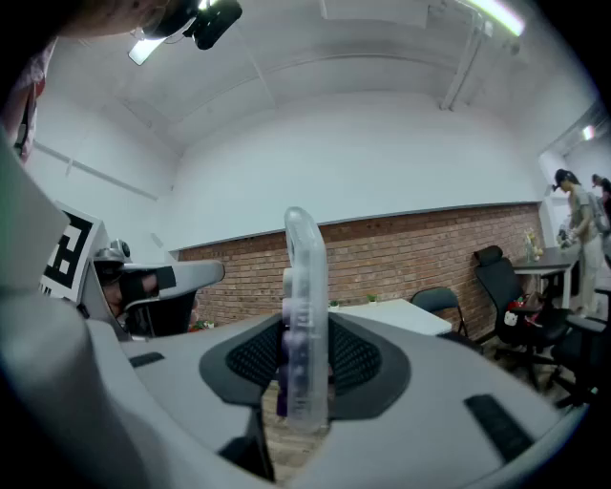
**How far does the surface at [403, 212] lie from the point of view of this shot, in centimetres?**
96.2

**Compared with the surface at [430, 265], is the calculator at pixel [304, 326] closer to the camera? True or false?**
true

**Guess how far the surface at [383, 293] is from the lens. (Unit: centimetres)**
101.5

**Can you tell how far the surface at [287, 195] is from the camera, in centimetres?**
115.8

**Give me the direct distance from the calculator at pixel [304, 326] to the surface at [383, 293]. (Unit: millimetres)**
1159

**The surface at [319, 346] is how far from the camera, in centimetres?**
8.6

